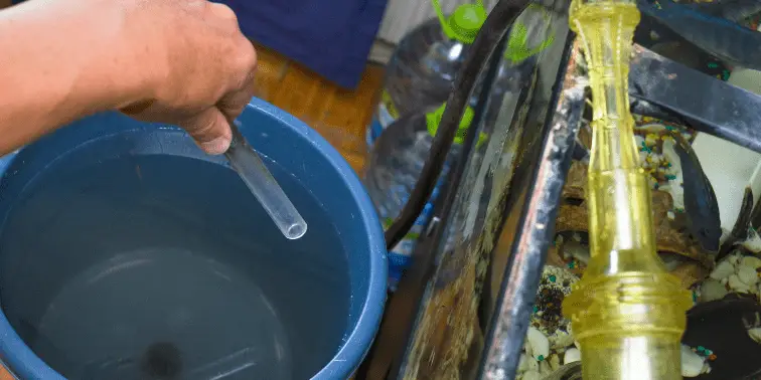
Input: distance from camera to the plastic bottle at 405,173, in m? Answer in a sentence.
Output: The plastic bottle at 405,173 is at a depth of 1.49 m.
